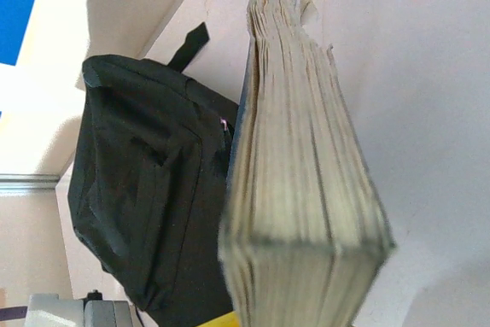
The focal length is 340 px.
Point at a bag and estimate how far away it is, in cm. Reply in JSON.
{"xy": [147, 191], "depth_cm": 36.1}
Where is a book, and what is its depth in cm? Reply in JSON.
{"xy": [306, 242], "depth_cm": 4.5}
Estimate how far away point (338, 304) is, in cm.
4.7
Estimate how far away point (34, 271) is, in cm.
74.7
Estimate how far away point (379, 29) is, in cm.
24.7
